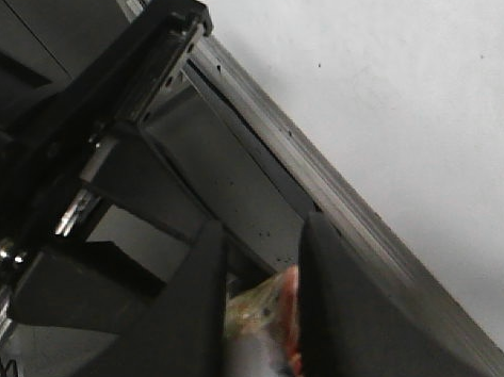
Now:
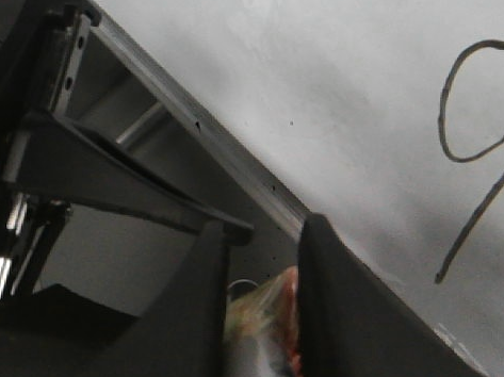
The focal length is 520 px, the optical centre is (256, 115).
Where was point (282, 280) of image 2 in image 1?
on the gripper
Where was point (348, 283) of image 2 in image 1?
on the gripper
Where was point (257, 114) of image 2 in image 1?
[285, 55]
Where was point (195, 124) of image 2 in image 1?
[217, 66]
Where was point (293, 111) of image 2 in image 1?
[324, 51]
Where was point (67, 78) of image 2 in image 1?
moved
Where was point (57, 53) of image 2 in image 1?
moved
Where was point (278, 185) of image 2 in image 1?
[295, 131]
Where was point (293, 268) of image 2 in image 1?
on the gripper
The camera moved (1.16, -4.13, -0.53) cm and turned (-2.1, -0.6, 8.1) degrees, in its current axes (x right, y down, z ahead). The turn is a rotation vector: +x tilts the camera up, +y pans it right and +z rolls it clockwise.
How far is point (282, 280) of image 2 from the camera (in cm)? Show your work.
Same point in image 1: it moves with the camera, so can't triangulate
Estimated depth ≈ 8.6 cm
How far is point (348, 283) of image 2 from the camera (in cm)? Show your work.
Same point in image 1: it moves with the camera, so can't triangulate
Estimated depth ≈ 8.5 cm
